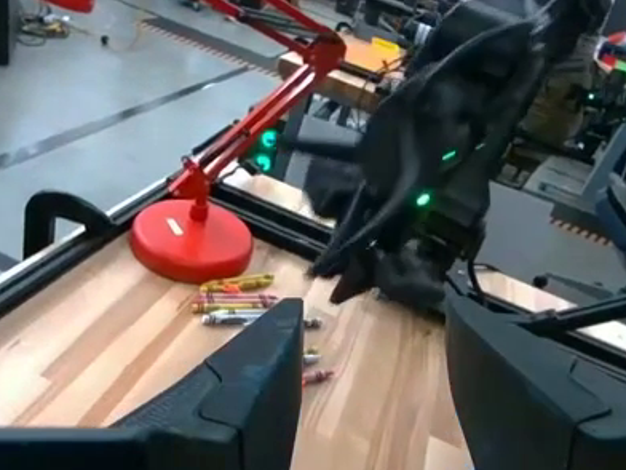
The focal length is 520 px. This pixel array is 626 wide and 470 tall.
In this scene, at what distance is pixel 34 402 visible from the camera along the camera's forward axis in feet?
1.380

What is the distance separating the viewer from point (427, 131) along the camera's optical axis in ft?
1.120

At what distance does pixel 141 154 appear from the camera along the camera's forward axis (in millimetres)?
2804

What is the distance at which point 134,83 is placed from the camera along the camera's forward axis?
11.982ft

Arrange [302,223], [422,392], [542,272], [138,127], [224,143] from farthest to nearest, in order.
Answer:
[138,127] > [542,272] > [302,223] > [224,143] > [422,392]

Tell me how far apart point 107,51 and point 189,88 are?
30.48 inches

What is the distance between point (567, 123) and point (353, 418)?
61.09 inches

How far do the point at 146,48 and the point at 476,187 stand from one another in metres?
4.400

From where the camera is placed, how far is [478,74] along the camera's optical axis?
14.62 inches

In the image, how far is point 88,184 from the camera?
2404 mm

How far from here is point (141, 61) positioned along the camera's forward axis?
4.079 metres

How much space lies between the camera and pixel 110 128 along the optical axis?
9.757 ft

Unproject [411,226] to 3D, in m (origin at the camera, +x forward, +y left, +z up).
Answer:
(0.412, -0.079, 0.007)

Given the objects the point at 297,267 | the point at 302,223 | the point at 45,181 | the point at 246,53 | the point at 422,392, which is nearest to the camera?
the point at 422,392

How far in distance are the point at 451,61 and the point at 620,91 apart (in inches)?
55.70

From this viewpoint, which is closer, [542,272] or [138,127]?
[542,272]

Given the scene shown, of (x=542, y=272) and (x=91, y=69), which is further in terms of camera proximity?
(x=91, y=69)

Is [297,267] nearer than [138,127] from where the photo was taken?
Yes

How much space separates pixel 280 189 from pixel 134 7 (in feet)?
17.541

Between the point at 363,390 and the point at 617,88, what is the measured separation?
1442 mm

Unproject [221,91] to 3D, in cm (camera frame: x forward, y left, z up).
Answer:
(398.4, 70.0, 109.5)

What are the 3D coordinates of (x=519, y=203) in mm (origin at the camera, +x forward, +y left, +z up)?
(1586, -645, 97)

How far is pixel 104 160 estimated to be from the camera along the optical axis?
263.1 cm
